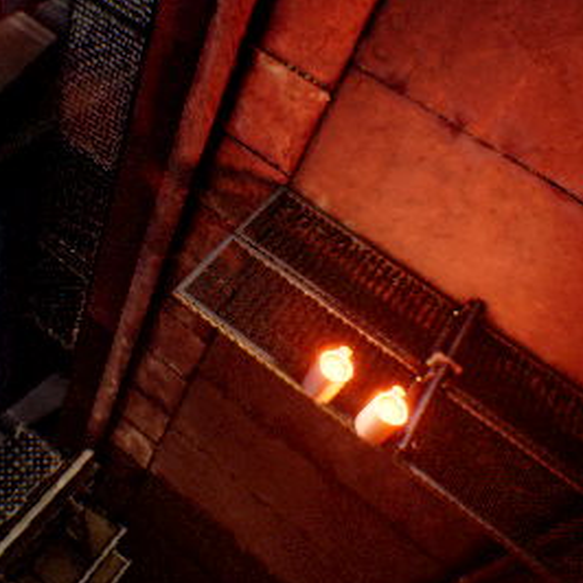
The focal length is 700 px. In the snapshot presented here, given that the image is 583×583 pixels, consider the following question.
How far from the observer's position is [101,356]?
12867 mm

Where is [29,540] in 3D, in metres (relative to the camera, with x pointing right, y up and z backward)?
(-5.11, -4.74, -13.46)

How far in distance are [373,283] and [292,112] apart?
6.56 ft

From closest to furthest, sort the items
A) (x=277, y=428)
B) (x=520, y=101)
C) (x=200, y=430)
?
(x=520, y=101) → (x=277, y=428) → (x=200, y=430)

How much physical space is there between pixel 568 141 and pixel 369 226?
2.24 meters

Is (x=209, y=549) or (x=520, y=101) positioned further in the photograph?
(x=209, y=549)

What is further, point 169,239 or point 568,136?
point 169,239

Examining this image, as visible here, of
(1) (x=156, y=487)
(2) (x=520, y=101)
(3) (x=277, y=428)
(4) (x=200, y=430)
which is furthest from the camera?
(1) (x=156, y=487)

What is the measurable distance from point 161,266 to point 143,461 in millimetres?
5748

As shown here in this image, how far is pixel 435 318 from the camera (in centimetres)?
764

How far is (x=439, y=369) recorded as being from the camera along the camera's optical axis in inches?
273

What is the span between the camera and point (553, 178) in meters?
6.53

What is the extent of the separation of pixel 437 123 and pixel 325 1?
1.55m

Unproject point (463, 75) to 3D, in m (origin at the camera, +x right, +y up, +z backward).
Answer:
(1.48, 1.93, -6.29)

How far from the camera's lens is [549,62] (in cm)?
591

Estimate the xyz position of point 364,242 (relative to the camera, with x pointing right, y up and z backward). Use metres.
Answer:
(0.76, 0.58, -7.90)

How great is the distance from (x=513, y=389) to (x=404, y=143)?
8.76 ft

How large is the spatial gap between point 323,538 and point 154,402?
11.7 feet

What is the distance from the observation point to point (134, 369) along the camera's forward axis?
477 inches

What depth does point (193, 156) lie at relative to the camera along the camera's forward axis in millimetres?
8167

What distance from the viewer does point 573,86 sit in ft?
19.5

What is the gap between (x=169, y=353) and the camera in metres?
11.3

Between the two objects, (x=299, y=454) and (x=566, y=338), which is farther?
(x=299, y=454)
